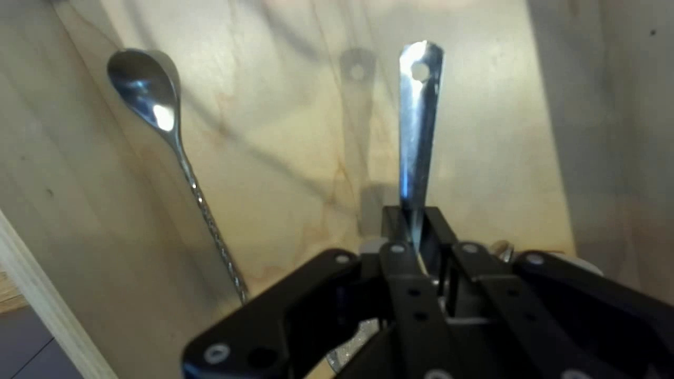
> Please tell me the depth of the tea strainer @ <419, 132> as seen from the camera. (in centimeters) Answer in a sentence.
The depth of the tea strainer @ <419, 132> is 13.7 centimeters.
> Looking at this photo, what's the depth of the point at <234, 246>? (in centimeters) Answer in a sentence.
Seen from the camera, the point at <234, 246> lies at a depth of 22.3 centimeters.
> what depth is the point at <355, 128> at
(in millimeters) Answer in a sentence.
From the viewpoint of this photo, the point at <355, 128> is 199 millimeters away.
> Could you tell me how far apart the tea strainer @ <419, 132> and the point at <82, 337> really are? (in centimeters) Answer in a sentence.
The 3D distance between the tea strainer @ <419, 132> and the point at <82, 337> comes to 14.5 centimeters.
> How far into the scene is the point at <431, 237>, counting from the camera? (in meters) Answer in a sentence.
The point at <431, 237> appears at a camera distance of 0.149 meters.
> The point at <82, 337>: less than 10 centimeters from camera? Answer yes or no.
no
